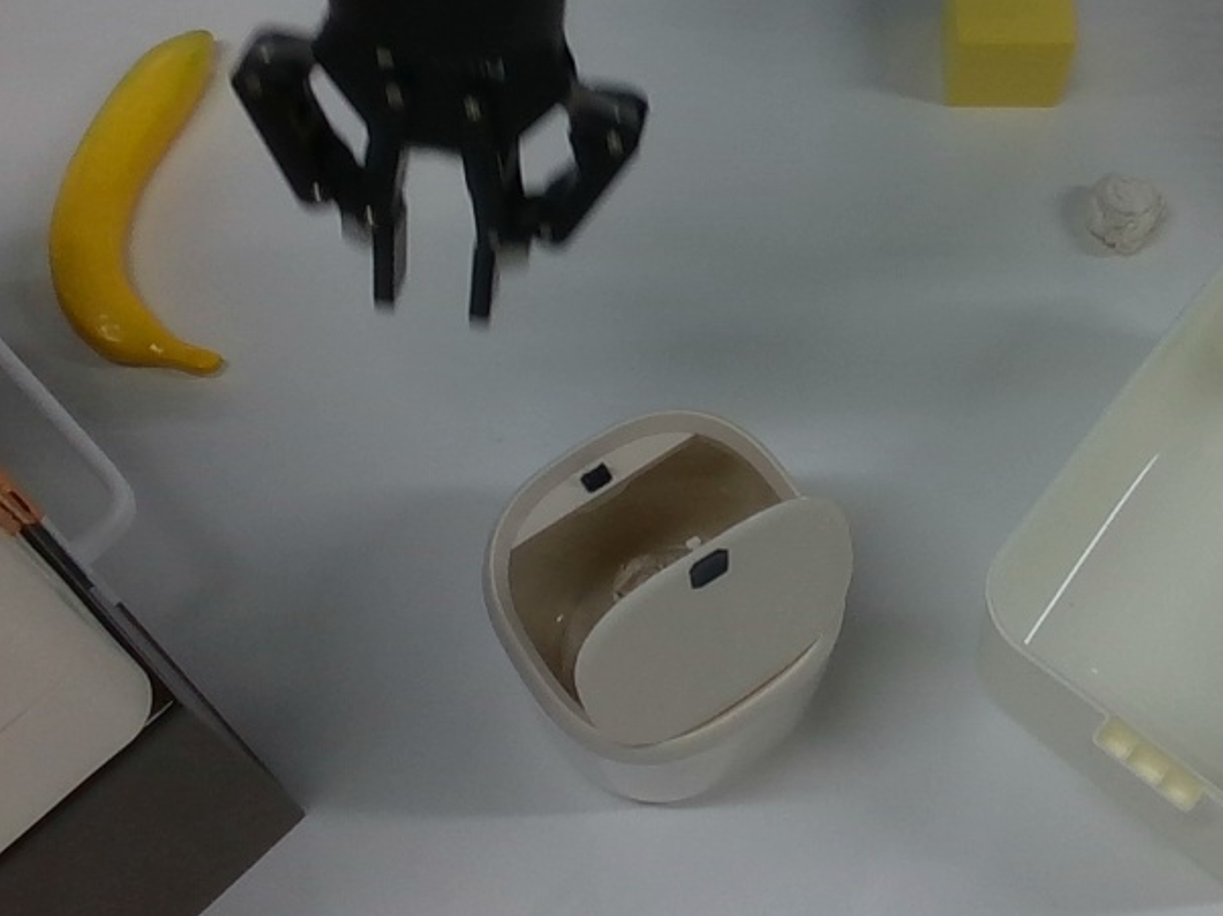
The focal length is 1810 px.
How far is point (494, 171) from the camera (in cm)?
59.9
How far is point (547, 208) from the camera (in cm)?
61.4
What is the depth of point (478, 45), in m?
0.548
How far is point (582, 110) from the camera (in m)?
0.596
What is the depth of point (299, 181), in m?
0.617
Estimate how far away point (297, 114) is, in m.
0.603
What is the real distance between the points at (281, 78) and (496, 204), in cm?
8.1
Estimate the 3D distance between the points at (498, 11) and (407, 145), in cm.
8.1
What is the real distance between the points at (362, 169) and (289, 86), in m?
0.036
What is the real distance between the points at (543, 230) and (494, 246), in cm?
2.0
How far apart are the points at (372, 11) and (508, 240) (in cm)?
10.9
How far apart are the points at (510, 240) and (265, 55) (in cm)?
10.1
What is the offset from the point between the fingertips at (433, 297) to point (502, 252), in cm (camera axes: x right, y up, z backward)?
2.9, 1.6, 2.6
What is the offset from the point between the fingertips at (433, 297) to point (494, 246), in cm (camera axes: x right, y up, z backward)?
2.8, 1.7, 3.5
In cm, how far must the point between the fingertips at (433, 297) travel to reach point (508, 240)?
5.3
